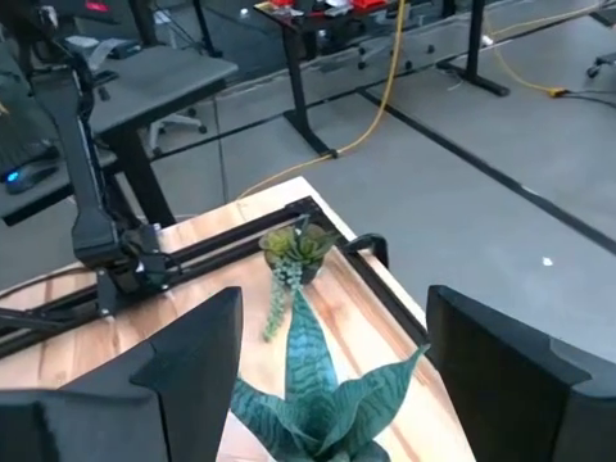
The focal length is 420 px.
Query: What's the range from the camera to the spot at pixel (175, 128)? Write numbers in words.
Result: three hundred twenty-nine centimetres
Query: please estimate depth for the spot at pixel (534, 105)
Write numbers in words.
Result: two hundred eighty-one centimetres
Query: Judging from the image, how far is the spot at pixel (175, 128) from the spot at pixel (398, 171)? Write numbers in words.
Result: one hundred eighty-five centimetres
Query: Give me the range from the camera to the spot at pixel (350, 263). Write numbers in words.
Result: seventy-three centimetres
